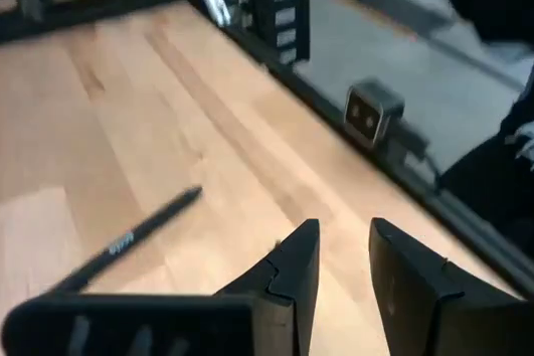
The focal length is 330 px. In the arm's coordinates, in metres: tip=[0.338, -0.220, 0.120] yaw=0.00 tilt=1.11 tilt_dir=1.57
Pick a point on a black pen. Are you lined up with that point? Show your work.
Black pen: at (76, 281)
Spot straight below the gripper: (332, 350)
Error right in the picture ≈ -0.174 m
Error up in the picture ≈ 0.040 m
Picture right, in the arm's axes = (cos(yaw), sin(yaw)) = (cos(0.00), sin(0.00)) = (1.000, 0.000)
Picture up, in the arm's axes = (-sin(yaw), cos(yaw)) = (0.000, 1.000)
Move = error right × picture right + error up × picture up = -0.174 × (1.000, 0.000) + 0.040 × (0.000, 1.000) = (-0.174, 0.040) m
New position = tip + move = (0.338, -0.220) + (-0.174, 0.040) = (0.164, -0.180) m
Length of the move = √((-0.174)² + 0.040²) = 0.179 m
Lined up (within 0.02 m)? 0.179 ≥ 0.02, so no
